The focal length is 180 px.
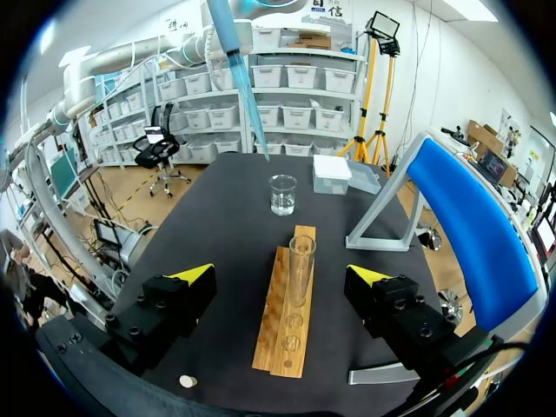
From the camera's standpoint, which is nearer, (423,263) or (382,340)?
(382,340)

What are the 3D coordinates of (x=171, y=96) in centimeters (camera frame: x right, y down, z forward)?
(-126.3, -121.4, 156.6)

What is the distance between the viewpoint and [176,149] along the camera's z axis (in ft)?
5.422

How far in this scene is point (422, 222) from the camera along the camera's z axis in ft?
4.878

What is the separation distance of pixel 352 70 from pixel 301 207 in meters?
2.024

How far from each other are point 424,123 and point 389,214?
2418mm

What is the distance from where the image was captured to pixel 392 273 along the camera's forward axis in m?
0.317

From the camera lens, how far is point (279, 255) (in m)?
0.352

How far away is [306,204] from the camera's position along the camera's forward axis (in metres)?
0.493

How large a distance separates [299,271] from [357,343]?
21.0 centimetres

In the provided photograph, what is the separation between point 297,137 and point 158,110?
1664 millimetres

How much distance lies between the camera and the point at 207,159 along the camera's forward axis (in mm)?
2069

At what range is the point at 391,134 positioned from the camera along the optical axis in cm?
200.5

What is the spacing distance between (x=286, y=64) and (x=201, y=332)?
228.8 cm

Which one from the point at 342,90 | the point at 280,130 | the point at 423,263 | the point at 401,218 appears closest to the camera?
the point at 423,263

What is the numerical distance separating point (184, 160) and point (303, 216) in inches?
86.98

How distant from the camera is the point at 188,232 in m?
0.406

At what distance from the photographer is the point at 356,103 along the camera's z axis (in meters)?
1.752

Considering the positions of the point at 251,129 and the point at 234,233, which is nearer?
the point at 234,233

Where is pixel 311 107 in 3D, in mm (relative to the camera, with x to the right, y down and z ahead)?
(308, -987, 1701)

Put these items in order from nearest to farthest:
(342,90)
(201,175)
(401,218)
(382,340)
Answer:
(382,340) → (401,218) → (201,175) → (342,90)

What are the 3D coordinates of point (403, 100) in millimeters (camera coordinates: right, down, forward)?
(1550, -1302, 1680)

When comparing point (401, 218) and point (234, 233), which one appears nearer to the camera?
point (234, 233)
